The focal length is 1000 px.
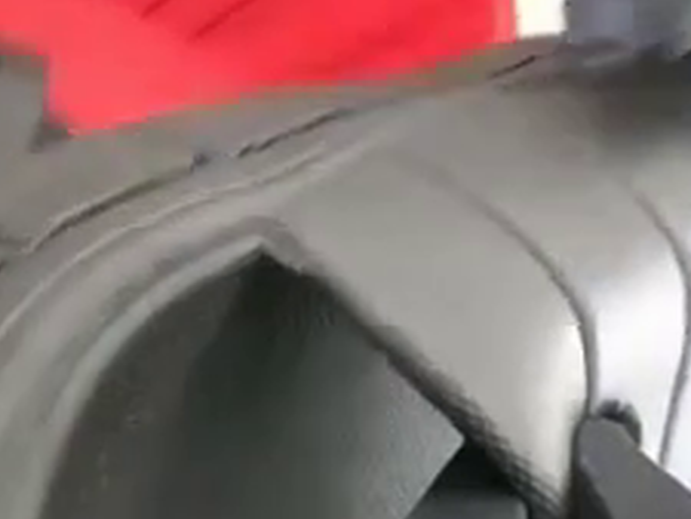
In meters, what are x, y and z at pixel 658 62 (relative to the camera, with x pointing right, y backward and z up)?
(0.049, -0.150, 0.030)

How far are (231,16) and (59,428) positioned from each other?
42.7 cm

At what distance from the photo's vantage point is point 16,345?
100 mm

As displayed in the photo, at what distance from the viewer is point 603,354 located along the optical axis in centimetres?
10.3

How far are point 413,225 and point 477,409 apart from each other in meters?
0.025

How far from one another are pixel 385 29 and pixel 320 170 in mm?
388

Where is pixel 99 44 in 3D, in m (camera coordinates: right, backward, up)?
(-0.117, -0.494, 0.103)

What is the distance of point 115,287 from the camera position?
0.343 ft

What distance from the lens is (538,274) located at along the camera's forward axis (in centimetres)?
10.4

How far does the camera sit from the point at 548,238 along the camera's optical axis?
109 mm

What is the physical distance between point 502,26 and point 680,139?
314 mm

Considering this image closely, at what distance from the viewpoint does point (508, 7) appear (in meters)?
0.441

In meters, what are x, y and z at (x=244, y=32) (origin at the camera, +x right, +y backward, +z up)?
(-0.049, -0.509, 0.114)

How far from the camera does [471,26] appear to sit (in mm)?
448

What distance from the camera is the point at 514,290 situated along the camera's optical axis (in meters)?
0.101

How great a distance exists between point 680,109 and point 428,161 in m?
0.049

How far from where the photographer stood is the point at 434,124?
122 millimetres
